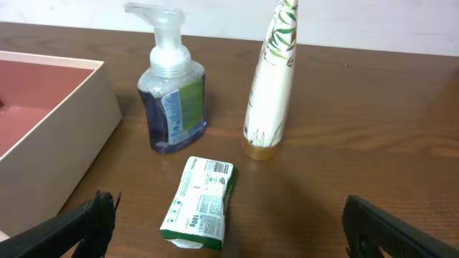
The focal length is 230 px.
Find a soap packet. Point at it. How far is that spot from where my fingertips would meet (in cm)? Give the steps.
Where the fingertips would meet: at (226, 213), depth ≈ 9.5 cm
Soap packet: at (191, 228), depth ≈ 19.9 cm
Forward = object depth − fingertip depth = 19.9 − 9.5 = 10.4 cm
Right of the fingertips ≈ -3.0 cm
Down from the fingertips ≈ 5.2 cm
Straight-line distance = √(forward² + right² + down²) = √(10.4² + (-3.0)² + 5.2²) = 12.0 cm
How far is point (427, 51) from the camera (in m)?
0.560
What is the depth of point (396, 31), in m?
0.537
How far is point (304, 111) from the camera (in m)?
0.374
